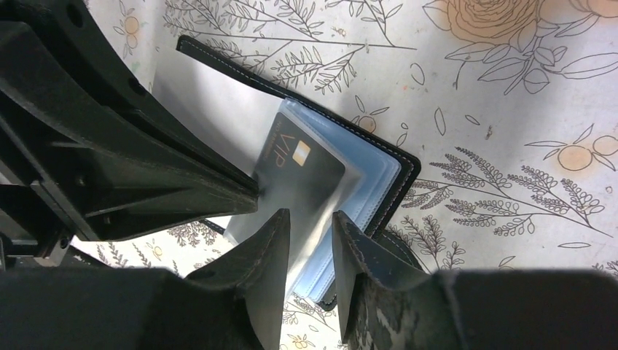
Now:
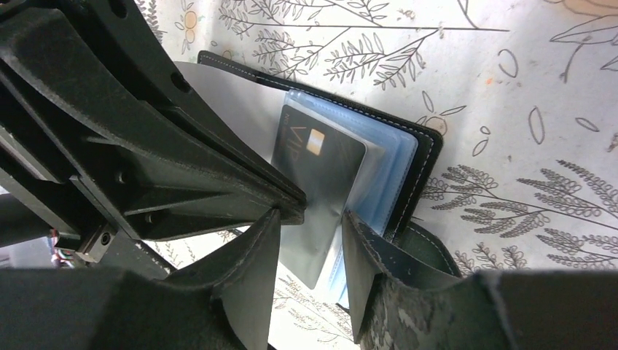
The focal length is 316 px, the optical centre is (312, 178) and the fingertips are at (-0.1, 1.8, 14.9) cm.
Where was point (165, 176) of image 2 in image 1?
[125, 176]
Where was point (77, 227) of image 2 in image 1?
[35, 232]
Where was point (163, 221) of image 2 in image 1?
[122, 221]
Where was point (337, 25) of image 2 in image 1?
[280, 38]
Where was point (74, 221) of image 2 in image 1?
[32, 226]
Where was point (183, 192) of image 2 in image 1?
[143, 191]
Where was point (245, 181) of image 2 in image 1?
[205, 175]
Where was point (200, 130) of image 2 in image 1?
[160, 131]
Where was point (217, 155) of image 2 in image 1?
[177, 154]
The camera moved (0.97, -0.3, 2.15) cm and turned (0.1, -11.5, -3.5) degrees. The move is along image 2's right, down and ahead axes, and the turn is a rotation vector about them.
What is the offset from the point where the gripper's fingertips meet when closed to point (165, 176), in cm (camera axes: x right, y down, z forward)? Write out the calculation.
Match in image 1: (125, 176)
Lens distortion: small
Corrected for the turn = (125, 176) rotated by (-0.1, 11.5, 3.5) degrees = (203, 168)
Disparity in x = 203 - 165 = 38 px
Pixels from centre = 203 - 312 = -109 px
Depth = (focal length * move right - pixels from centre * move ahead) / disparity = (316 * 0.97 - (-109) * 2.15) / 38 = (306.52 - (-234.35)) / 38 = 540.87 / 38 = 14.2 cm
Right of the camera = (x - centre x) * depth / focal length = (165 - 312) * 14.2 / 316 = -6.6 cm
Down from the camera = (y - centre y) * depth / focal length = (176 - 178) * 14.2 / 316 = -0.1 cm
From the fingertips = (right, down, depth) - fingertips = (-6.6, -0.1, 14.2) - (-0.1, 1.8, 14.9) = (-6.5, -1.9, -0.7) cm
Between the fingers? no
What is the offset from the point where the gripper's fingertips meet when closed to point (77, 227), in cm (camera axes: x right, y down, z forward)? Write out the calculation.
Match in image 1: (35, 232)
Lens distortion: small
Corrected for the turn = (35, 232) rotated by (-0.1, 11.5, 3.5) degrees = (129, 212)
Disparity in x = 129 - 77 = 52 px
Pixels from centre = 129 - 312 = -183 px
Depth = (focal length * move right - pixels from centre * move ahead) / disparity = (316 * 0.97 - (-183) * 2.15) / 52 = (306.52 - (-393.45)) / 52 = 699.97 / 52 = 13.5 cm
Right of the camera: about -10.2 cm
Down from the camera: about 2.1 cm
From the fingertips = (right, down, depth) - fingertips = (-10.2, 2.1, 13.5) - (-0.1, 1.8, 14.9) = (-10.1, 0.3, -1.4) cm
Between the fingers? no
